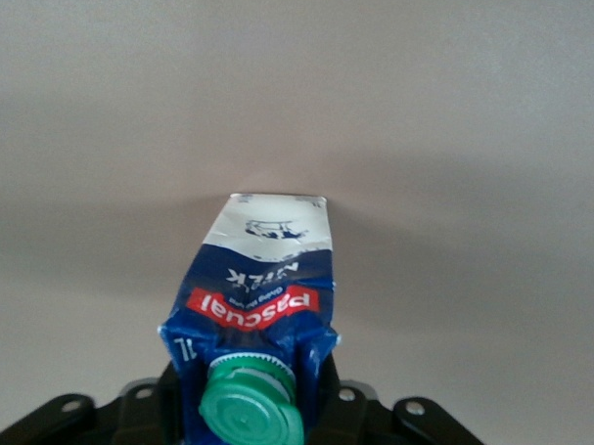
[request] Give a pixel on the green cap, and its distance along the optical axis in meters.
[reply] (251,407), 0.118 meters
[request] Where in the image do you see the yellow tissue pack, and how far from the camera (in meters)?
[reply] I can't answer that: there isn't a yellow tissue pack in the photo.
